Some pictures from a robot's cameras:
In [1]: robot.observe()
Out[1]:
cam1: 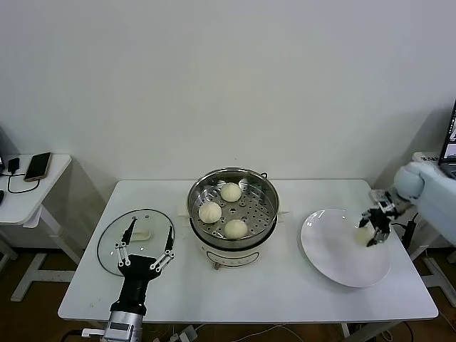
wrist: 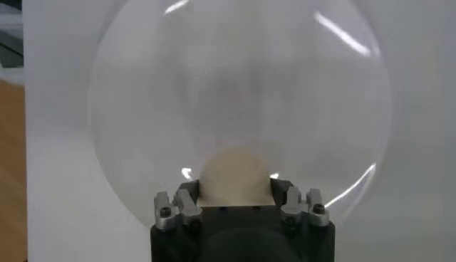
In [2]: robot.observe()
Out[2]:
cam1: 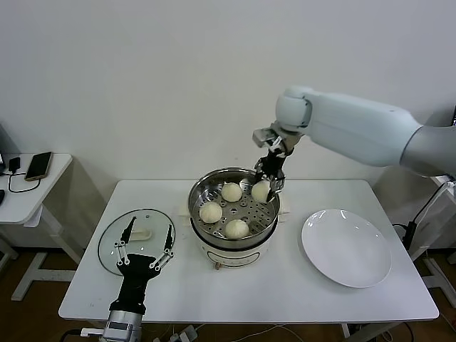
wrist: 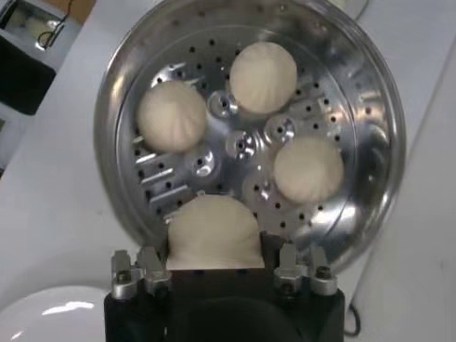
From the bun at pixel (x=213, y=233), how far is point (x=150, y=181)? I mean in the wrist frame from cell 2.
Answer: 0.137 metres
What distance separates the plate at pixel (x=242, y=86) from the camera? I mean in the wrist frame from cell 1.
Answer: 0.266 metres
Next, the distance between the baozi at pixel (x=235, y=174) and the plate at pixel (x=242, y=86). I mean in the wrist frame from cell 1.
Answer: 0.102 metres
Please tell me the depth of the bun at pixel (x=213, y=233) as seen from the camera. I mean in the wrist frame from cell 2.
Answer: 0.229 metres
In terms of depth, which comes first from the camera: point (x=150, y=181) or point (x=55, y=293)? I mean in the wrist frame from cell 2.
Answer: point (x=150, y=181)
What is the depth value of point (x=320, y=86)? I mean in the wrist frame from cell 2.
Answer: 0.377 metres
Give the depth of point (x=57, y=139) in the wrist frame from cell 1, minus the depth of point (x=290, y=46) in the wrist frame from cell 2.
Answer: -0.114 metres
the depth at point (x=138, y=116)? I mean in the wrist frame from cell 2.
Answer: 0.320 metres
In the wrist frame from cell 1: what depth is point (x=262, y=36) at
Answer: 0.263 metres
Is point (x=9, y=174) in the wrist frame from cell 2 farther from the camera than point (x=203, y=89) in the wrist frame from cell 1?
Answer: yes
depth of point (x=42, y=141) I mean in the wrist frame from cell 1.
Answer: 0.261 metres
